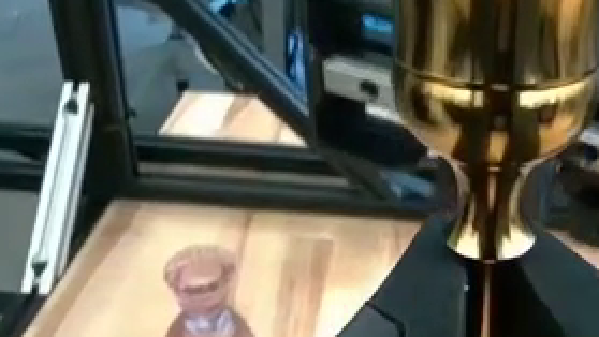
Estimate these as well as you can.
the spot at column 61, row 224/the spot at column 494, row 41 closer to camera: spot at column 494, row 41
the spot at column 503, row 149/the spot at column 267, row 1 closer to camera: spot at column 503, row 149
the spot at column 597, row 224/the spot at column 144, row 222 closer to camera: spot at column 597, row 224
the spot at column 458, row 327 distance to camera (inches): 3
